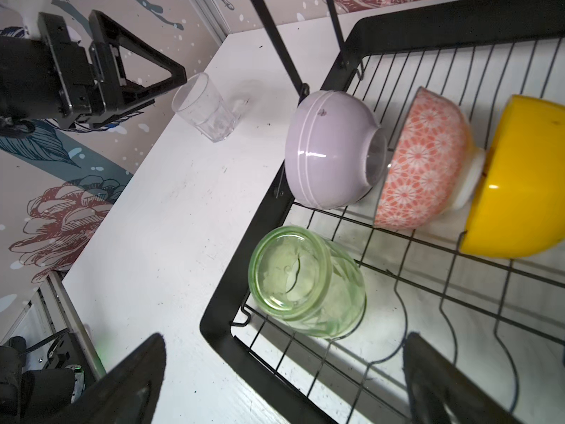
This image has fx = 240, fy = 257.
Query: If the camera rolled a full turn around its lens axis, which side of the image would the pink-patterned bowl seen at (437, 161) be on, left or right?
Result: right
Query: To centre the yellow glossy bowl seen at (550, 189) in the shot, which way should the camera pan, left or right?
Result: right
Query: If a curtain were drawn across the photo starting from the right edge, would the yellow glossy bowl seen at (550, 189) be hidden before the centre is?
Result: yes
